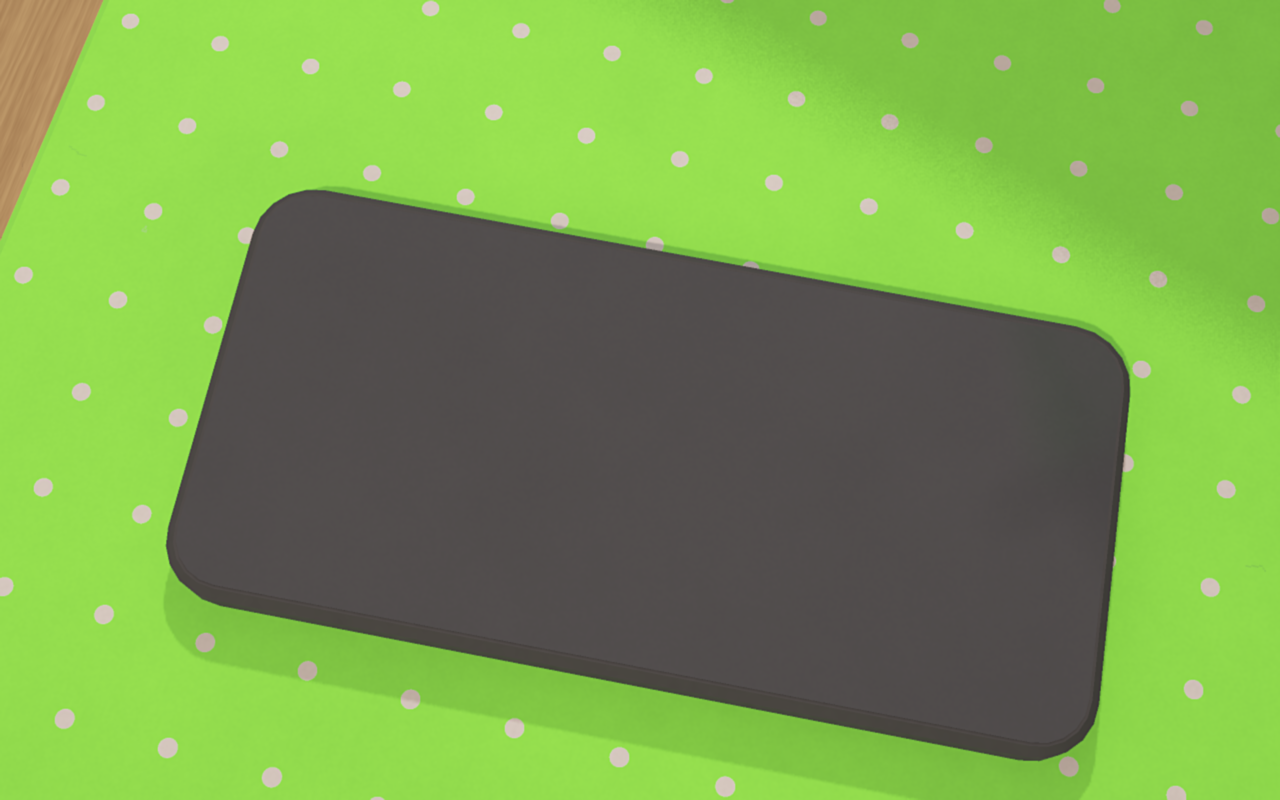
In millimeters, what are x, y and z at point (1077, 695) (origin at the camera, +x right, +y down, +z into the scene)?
(65, 44, 242)

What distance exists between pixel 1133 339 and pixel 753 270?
0.064 m

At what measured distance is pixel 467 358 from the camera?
25.7cm

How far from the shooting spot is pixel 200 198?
273mm

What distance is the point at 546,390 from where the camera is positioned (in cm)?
25.5

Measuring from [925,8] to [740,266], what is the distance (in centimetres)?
6.3

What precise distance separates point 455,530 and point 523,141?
7.1cm

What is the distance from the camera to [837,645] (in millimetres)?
243

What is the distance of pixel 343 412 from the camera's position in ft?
0.831

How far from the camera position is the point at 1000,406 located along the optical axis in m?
0.255

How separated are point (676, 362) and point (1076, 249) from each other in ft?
0.237

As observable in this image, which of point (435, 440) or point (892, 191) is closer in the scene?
point (435, 440)

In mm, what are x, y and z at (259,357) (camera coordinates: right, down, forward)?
(-60, -7, 256)

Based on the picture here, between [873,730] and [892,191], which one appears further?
[892,191]

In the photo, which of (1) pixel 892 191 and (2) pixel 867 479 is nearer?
(2) pixel 867 479

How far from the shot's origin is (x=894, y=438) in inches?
9.98

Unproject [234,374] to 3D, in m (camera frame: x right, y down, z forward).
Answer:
(-0.064, -0.004, 0.255)

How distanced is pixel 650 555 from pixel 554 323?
0.133 feet

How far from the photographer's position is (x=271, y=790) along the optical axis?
0.799 feet

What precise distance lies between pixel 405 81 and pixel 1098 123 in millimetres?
120

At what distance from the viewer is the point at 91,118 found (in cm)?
27.8
